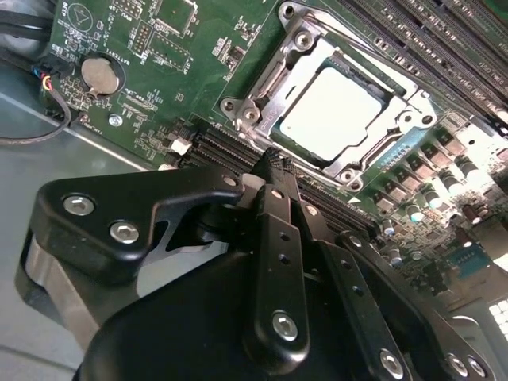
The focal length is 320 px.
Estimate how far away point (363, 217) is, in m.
0.216
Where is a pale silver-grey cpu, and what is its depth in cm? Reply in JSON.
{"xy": [337, 107], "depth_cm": 16.3}
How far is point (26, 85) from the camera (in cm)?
18.6
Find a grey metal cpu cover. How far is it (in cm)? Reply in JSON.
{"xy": [266, 83], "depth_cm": 16.0}
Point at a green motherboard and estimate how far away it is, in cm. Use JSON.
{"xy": [159, 48], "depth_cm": 16.1}
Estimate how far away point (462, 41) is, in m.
0.146
